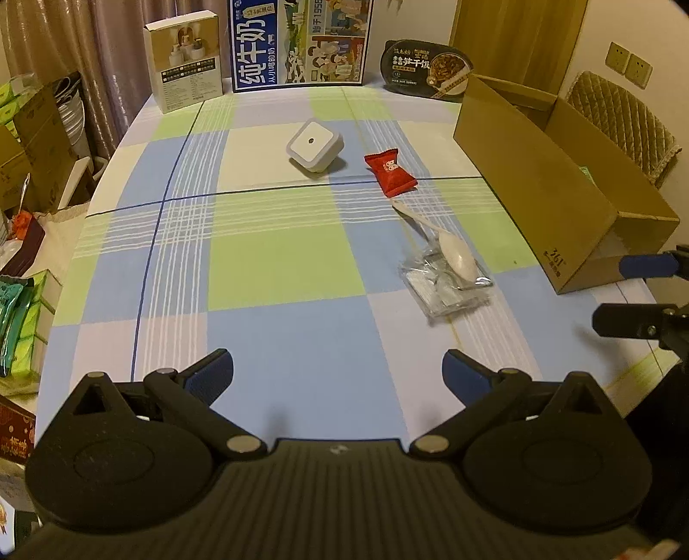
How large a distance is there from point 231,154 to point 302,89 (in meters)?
0.276

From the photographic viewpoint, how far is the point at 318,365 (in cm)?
25.0

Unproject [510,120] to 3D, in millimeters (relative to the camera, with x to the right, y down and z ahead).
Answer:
(225, -200, 342)

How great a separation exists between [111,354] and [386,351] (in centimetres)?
24.8

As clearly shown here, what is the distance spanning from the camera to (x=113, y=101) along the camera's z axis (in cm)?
112.0

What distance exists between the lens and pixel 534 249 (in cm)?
34.8

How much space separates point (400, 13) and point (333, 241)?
1.011 m

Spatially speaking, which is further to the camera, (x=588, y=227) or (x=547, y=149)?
(x=547, y=149)

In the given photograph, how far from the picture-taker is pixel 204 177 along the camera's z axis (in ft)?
1.286

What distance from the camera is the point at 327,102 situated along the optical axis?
552 millimetres

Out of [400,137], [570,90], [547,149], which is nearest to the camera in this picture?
[547,149]

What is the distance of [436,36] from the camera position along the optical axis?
0.703 metres

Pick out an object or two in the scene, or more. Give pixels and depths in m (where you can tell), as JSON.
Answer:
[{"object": "padded chair", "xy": [620, 116]}, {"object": "blue milk box", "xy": [299, 43], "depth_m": 0.512}, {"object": "white plastic spoon", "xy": [452, 254], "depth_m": 0.283}, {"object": "white carton", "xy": [185, 67], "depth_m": 0.463}, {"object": "red snack packet", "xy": [391, 171], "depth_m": 0.392}, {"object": "black meal tray", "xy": [426, 69], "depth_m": 0.569}]

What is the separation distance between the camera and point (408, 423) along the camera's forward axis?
223 mm

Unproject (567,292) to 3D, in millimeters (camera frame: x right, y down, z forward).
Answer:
(273, 22, 312)

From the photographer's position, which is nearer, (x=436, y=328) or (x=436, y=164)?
(x=436, y=328)

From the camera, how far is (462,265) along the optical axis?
277mm

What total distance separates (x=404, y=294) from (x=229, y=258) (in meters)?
0.177
